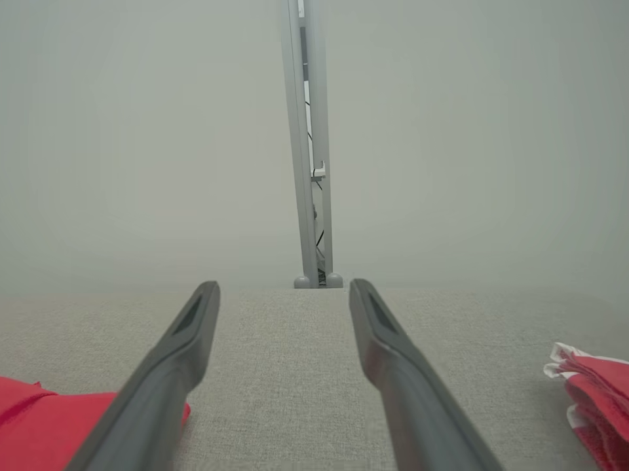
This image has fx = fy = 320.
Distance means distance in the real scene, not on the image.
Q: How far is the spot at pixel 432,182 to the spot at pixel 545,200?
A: 22.2 cm
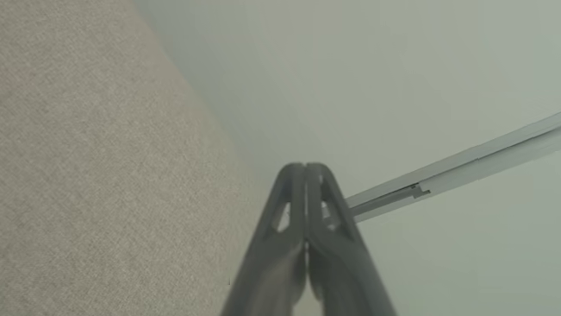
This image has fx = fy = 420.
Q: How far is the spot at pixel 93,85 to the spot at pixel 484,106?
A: 61.4 cm
